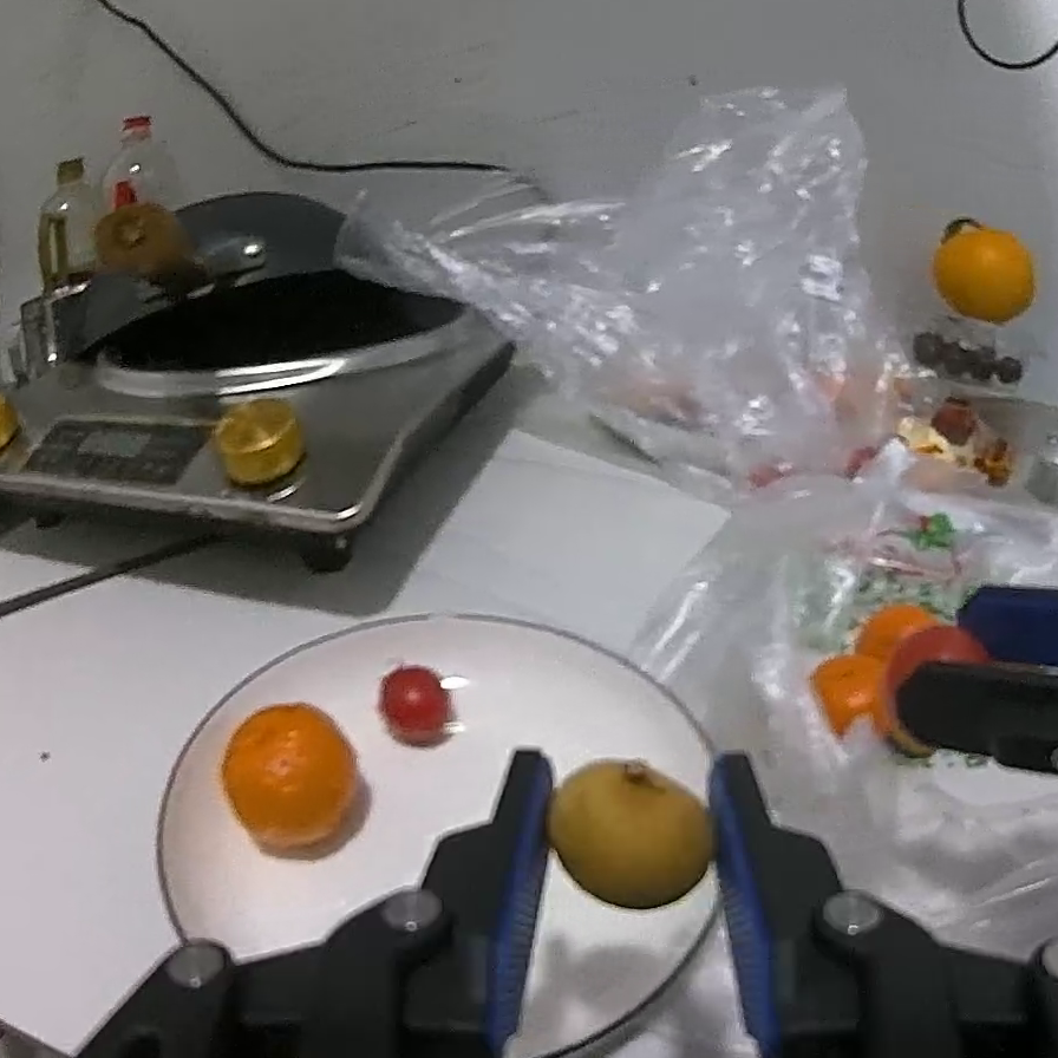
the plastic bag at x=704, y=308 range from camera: 403 millimetres.
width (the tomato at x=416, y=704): 26 millimetres.
